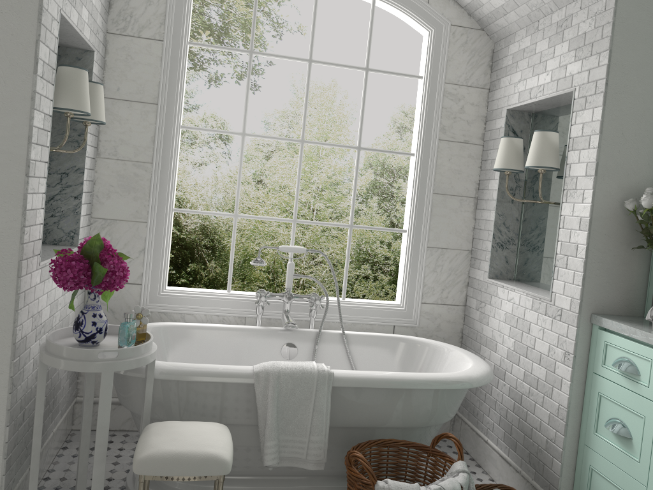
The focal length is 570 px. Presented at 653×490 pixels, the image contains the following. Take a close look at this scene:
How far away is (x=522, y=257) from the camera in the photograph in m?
3.60

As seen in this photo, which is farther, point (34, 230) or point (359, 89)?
point (359, 89)

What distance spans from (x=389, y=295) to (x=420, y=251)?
5.44 m

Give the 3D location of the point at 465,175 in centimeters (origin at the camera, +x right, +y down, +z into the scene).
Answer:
(95, -32, 387)

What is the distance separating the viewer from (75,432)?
11.3 feet

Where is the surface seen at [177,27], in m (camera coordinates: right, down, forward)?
(-0.91, -1.19, 3.46)

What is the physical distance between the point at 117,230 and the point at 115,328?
3.52ft

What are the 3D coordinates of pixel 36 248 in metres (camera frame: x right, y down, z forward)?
(-1.24, 0.12, 2.40)

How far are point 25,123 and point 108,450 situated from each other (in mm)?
1997

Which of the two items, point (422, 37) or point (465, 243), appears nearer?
point (465, 243)

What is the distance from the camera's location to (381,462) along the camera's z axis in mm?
2612

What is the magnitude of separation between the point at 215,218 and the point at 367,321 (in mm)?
5224

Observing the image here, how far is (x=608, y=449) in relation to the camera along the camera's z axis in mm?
2558

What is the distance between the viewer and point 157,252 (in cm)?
351

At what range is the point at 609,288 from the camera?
2756mm

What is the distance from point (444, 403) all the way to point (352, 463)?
708 millimetres

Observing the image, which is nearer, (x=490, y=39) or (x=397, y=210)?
(x=490, y=39)

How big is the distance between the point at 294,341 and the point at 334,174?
5.68m

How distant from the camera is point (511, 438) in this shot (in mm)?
3210

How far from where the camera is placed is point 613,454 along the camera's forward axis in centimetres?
252

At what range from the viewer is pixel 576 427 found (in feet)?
9.06

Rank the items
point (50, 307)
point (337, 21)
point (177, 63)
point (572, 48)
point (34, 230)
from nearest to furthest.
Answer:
point (34, 230) < point (50, 307) < point (572, 48) < point (177, 63) < point (337, 21)

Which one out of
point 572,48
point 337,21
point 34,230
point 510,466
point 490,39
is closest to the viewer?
point 34,230
